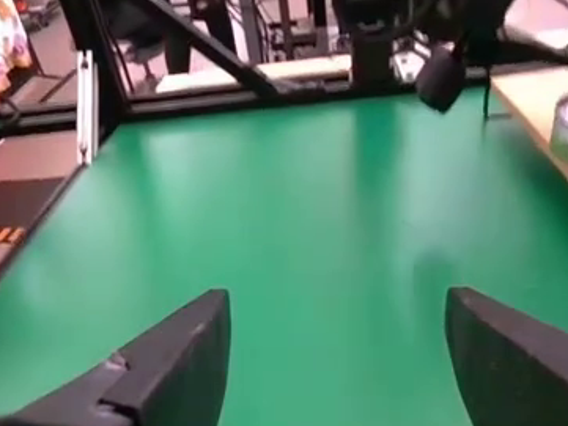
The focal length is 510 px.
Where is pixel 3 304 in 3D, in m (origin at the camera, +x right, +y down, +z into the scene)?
(-0.240, 0.078, 0.436)

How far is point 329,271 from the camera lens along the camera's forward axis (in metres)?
0.407

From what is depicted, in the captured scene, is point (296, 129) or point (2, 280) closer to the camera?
point (2, 280)

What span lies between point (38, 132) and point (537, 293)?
0.705 meters

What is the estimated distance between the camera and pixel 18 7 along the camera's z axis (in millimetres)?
3725

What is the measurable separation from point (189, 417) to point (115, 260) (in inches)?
16.22

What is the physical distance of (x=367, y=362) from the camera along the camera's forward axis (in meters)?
0.328

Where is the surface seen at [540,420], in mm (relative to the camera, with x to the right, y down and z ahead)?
(37, 30, 71)

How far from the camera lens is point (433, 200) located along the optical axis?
46.8cm

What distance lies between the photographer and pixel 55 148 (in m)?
0.711

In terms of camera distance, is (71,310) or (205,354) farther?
(71,310)

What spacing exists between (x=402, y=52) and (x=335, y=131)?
183 mm

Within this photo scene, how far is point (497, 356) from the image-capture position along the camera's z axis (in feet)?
0.272

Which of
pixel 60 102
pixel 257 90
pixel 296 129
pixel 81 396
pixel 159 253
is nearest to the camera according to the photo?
pixel 81 396

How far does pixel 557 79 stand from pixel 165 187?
431mm

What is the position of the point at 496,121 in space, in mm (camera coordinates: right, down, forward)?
(241, -103, 580)

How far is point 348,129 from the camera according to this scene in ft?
2.028

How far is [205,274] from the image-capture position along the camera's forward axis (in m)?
0.429

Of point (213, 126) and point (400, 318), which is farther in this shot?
point (213, 126)

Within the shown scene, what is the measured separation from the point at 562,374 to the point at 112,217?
511mm

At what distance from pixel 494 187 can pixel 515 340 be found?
426mm

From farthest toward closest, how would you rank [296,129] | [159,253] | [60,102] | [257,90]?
[60,102], [257,90], [296,129], [159,253]

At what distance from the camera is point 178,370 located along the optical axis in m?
0.071
